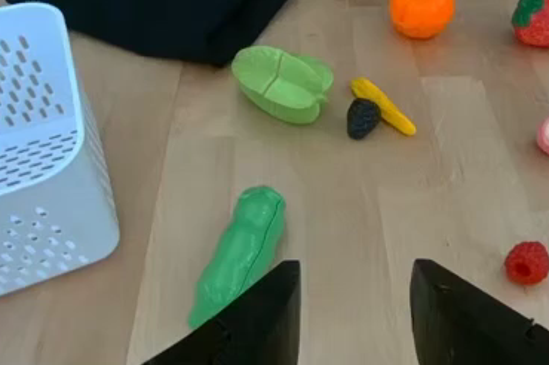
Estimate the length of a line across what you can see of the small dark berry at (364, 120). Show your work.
Real size: about 2.6 cm
Opposite edges: (364, 100), (364, 137)
Size in the image = 137 - 100 = 37 px
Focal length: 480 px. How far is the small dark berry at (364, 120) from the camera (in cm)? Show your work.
Distance from the camera = focal length * real size / size in the image = 480 * 2.6 / 37 = 33.7 cm
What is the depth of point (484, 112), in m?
0.351
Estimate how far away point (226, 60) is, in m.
0.375
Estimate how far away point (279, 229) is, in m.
0.269
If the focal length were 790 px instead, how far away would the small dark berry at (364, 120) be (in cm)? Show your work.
Distance from the camera = focal length * real size / size in the image = 790 * 2.6 / 37 = 55.5 cm
